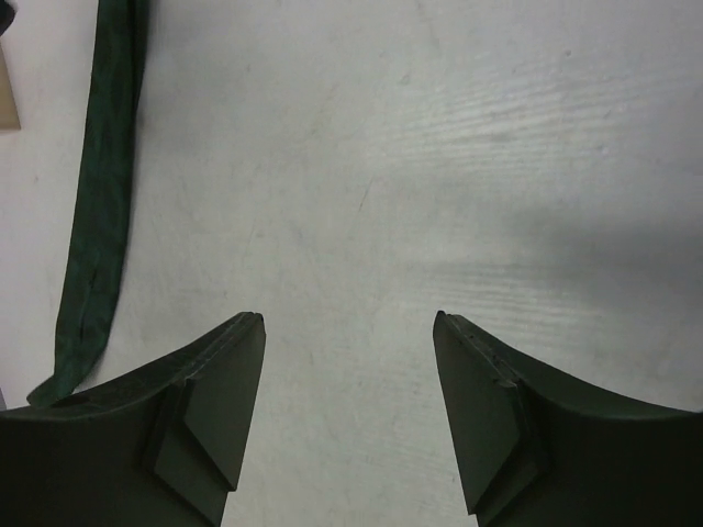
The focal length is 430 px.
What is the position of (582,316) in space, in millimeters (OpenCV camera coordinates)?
(98, 23, 181)

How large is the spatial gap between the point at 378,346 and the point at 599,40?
0.172 meters

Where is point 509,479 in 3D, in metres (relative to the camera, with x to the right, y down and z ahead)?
(0.031, 0.042, 0.082)

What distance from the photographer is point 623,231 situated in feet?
0.545

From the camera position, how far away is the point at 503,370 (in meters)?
0.090

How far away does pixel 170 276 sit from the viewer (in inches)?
13.14

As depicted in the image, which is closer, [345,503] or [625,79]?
[625,79]

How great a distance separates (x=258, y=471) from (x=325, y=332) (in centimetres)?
14.9

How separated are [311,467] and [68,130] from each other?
0.340 m

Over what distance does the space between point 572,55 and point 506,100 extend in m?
0.028

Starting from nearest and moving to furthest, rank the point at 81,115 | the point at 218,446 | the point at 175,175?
the point at 218,446 < the point at 175,175 < the point at 81,115

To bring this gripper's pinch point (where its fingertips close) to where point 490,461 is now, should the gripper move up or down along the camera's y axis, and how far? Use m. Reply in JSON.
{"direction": "down", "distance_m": 0.025}

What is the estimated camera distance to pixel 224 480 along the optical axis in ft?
0.347

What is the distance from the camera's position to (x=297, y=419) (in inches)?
11.51

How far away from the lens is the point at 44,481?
0.049 meters

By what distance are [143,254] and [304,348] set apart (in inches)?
6.59

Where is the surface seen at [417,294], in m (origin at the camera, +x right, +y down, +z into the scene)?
(0.035, 0.017, 0.221)

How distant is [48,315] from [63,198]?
6.20 inches

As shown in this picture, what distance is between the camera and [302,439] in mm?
294

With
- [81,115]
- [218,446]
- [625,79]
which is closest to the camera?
[218,446]

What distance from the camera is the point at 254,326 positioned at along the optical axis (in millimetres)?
136

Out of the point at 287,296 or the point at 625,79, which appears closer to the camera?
the point at 625,79

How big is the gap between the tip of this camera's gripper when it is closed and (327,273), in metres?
0.101

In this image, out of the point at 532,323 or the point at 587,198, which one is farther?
the point at 532,323

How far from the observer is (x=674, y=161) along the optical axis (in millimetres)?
153

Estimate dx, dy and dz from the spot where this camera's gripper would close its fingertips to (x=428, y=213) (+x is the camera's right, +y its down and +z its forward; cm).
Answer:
(4.1, -4.2, 5.9)

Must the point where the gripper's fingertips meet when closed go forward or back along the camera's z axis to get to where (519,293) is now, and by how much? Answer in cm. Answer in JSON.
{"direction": "forward", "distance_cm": 4.4}
